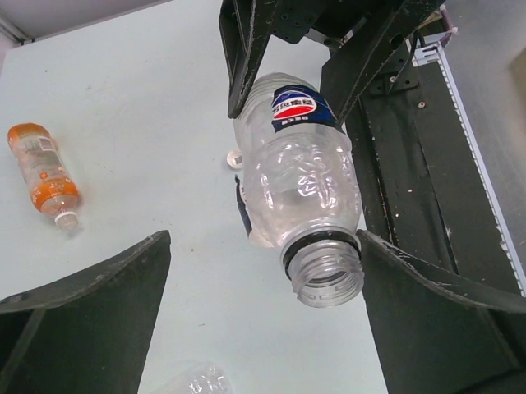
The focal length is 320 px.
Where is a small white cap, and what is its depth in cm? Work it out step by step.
Location: (66, 221)
Edge pixels: (60, 213), (75, 228)
Span in pixels = sqrt((75 - 60)^2 + (228 - 213)^2) = 21 px
True span: about 3.2 cm
Depth = focal length * true span / span in pixels = 320 * 3.2 / 21 = 48.8 cm
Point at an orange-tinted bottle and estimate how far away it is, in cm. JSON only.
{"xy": [53, 192], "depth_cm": 49.6}
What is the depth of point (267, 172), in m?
0.142
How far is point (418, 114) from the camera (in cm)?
45.4
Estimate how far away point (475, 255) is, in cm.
38.3
